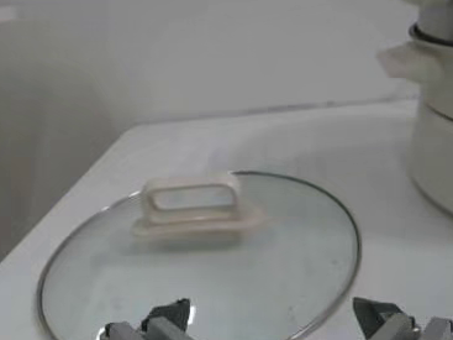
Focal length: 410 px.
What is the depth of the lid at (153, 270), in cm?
35.4
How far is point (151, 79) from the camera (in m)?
0.68
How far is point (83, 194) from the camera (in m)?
0.50
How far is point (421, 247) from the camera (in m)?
0.34
